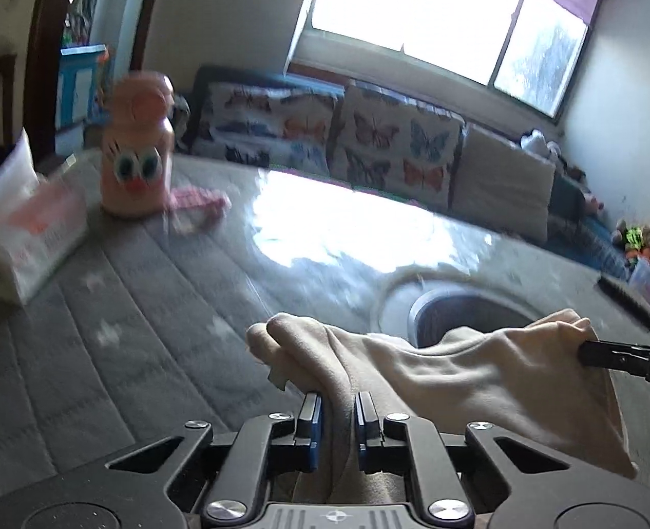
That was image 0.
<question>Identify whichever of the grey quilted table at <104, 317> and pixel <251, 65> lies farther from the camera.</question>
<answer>pixel <251, 65></answer>
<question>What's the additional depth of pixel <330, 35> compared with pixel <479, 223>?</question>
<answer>42 centimeters</answer>
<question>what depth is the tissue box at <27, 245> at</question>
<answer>24 centimeters</answer>
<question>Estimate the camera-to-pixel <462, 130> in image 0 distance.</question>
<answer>181 centimeters</answer>
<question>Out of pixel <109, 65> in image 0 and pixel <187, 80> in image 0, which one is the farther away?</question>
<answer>pixel <109, 65> in image 0</answer>
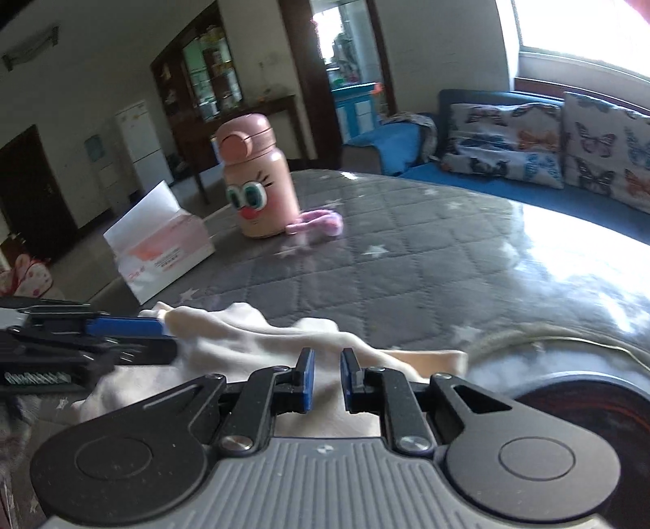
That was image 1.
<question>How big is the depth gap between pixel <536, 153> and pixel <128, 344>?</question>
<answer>92 centimeters</answer>
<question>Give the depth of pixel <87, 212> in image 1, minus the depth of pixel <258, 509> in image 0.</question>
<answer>344 centimeters</answer>
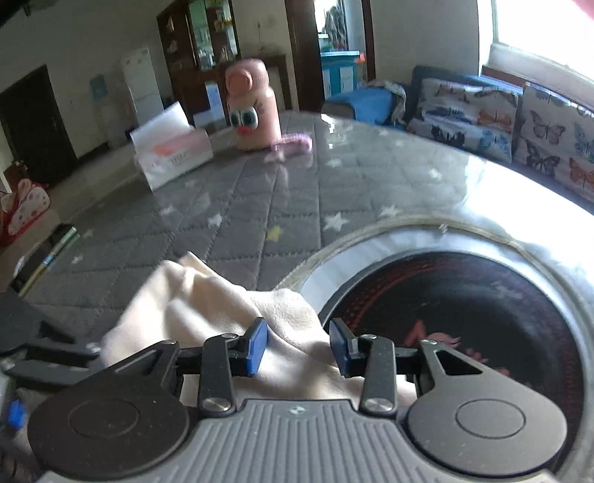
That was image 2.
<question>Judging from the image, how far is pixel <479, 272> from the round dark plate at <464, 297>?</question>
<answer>4 centimeters</answer>
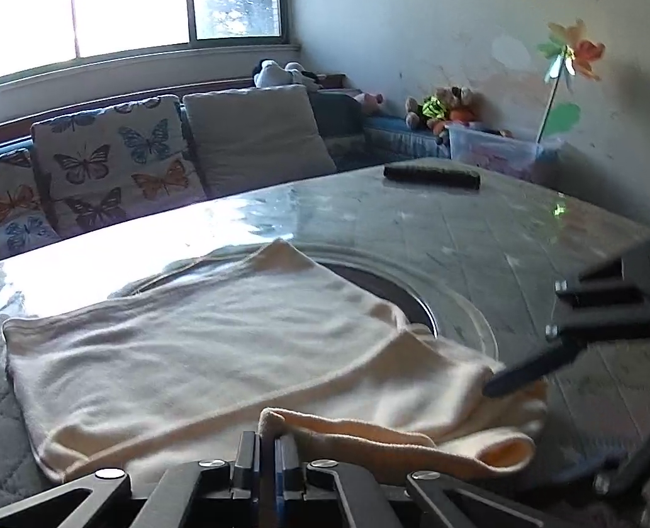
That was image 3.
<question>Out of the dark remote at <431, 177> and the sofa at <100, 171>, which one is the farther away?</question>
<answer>the sofa</answer>
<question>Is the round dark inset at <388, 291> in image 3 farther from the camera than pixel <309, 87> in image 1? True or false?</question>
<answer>false</answer>
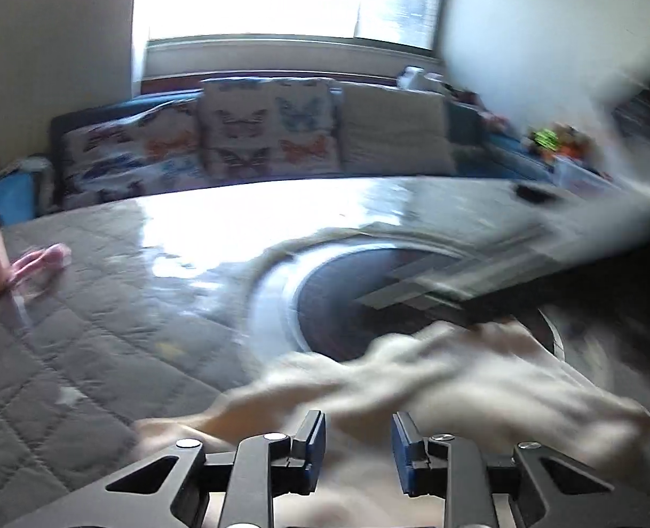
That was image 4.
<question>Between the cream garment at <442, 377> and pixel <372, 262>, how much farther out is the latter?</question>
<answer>18 centimeters</answer>
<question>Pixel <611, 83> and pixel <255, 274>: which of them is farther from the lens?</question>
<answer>pixel <611, 83></answer>
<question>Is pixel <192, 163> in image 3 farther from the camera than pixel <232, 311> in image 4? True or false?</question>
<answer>true</answer>
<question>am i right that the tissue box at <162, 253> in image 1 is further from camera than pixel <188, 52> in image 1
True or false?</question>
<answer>false</answer>
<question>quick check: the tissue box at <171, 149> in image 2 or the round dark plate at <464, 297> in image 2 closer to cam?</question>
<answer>the round dark plate</answer>
